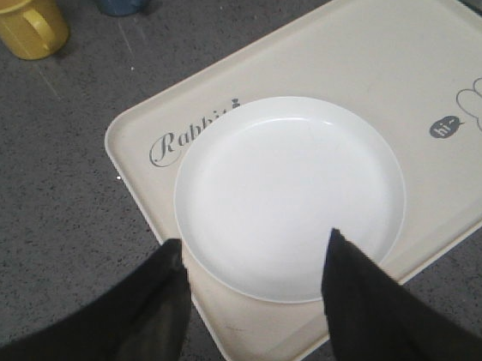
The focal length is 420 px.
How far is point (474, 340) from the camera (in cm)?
7.1
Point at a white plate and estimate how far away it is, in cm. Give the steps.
Location: (286, 169)
Opposite edges: (192, 254), (382, 139)
Span in pixels = sqrt((382 - 192)^2 + (254 - 139)^2) = 222 px
Real span: about 18.2 cm
Depth = focal length * real span / span in pixels = 420 * 18.2 / 222 = 34.4 cm
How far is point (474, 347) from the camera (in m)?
0.07
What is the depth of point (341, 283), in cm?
10.6
